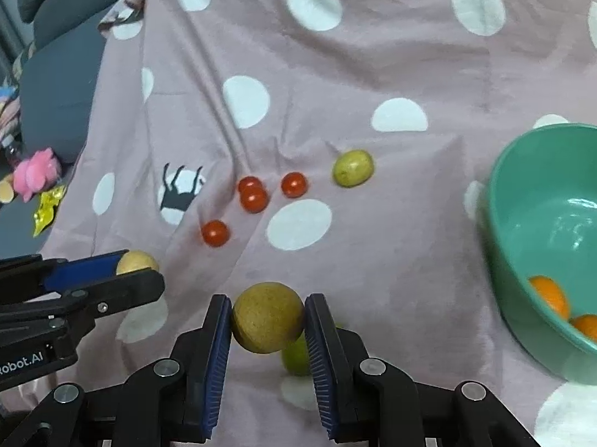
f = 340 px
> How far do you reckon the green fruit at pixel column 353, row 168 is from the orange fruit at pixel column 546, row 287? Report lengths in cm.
22.5
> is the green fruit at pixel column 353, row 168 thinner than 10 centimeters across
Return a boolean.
true
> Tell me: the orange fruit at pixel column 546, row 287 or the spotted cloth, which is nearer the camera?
orange fruit
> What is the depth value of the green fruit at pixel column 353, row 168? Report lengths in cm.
34.2
